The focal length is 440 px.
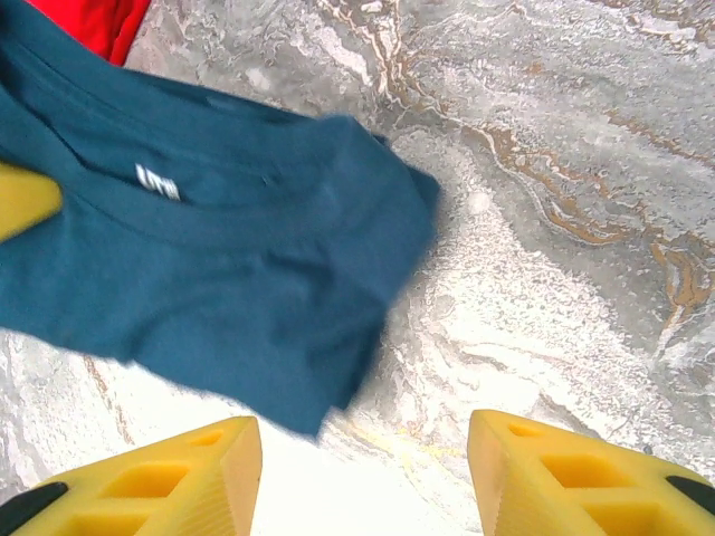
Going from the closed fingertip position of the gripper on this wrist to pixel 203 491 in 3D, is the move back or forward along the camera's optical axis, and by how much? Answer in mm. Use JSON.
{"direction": "back", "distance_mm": 29}

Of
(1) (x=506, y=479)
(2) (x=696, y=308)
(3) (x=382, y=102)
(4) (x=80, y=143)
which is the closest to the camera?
(1) (x=506, y=479)

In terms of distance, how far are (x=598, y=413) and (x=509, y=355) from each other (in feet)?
0.136

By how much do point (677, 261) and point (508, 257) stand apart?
6.7 cm

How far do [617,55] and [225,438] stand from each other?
23.1cm

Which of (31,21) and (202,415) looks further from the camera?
(202,415)

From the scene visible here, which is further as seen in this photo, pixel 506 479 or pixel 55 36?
pixel 55 36

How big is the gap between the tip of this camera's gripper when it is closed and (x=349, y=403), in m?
0.143

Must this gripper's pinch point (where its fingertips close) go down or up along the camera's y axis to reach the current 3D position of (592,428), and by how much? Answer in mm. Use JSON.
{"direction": "down", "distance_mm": 30}

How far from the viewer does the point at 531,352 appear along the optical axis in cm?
19.5

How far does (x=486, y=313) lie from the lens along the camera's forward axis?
0.208 metres

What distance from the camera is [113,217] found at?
21.5 cm

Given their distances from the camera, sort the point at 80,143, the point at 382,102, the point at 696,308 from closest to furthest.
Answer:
1. the point at 696,308
2. the point at 80,143
3. the point at 382,102

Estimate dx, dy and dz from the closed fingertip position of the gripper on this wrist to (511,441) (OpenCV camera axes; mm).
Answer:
(25, -5, -18)

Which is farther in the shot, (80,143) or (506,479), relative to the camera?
(80,143)

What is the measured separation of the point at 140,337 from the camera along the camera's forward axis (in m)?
0.222

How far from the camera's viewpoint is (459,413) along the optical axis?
0.205 meters

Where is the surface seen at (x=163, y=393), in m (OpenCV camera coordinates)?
(-0.138, 0.088, 0.306)

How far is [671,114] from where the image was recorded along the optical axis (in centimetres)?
18.6

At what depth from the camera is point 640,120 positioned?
0.192 metres

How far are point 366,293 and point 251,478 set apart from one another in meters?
0.136

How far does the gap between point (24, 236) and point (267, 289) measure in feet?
0.410

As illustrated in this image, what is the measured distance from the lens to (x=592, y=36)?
20.9 centimetres

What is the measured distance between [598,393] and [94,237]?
0.245 m

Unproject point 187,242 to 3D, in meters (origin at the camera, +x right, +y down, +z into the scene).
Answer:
(-0.083, -0.012, 0.209)

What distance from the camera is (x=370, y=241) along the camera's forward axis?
0.213 meters

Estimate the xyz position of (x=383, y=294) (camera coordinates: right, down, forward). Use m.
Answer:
(0.012, 0.013, 0.217)
